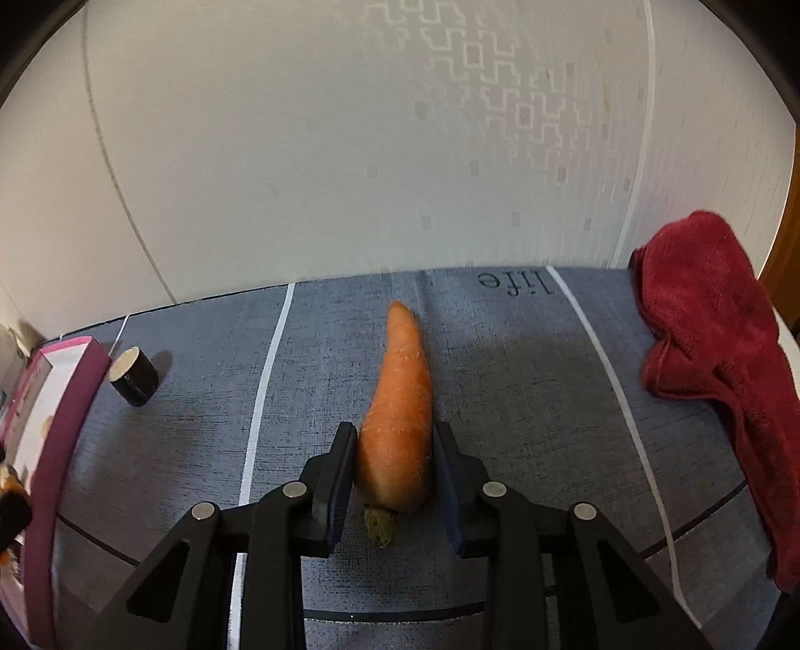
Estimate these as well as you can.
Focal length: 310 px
Q: To pick up the carrot located at (393, 457), how wide is it across? Round it. Don't use digits.
A: three centimetres
Q: Where along the depth axis is the carrot located at (393, 457), counting from the camera? Round it. Don't use digits.
A: ten centimetres
